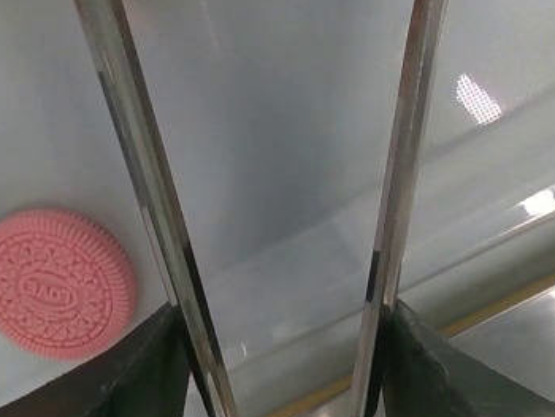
- Checking: how far is the spot at <343, 59> from my camera right now? Use a full sentence.
- The camera sees the spot at <343, 59> at a depth of 0.141 m.
- Checking: how far is the spot at <200, 363> from my camera right now? Use a full sentence.
- The camera sees the spot at <200, 363> at a depth of 0.140 m.
- Checking: how far is the spot at <446, 298> from my camera right now? Use a full sentence.
- The camera sees the spot at <446, 298> at a depth of 0.159 m.
- Checking: how far is the spot at <241, 51> from my camera right now? Use a full sentence.
- The camera sees the spot at <241, 51> at a depth of 0.144 m.
- Checking: how far is the spot at <409, 384> from my camera right now? Use a full sentence.
- The camera sees the spot at <409, 384> at a depth of 0.111 m.
- Checking: how far is the spot at <470, 414> from my camera right now? Use a full sentence.
- The camera sees the spot at <470, 414> at a depth of 0.079 m.
- What's the straight distance from the spot at <446, 298> over to the spot at <200, 363>? Use a full sentence.
- The distance from the spot at <446, 298> to the spot at <200, 363> is 0.065 m.
- Give me the depth of the spot at <262, 292>. Use a full sentence.
- The camera sees the spot at <262, 292> at a depth of 0.166 m.
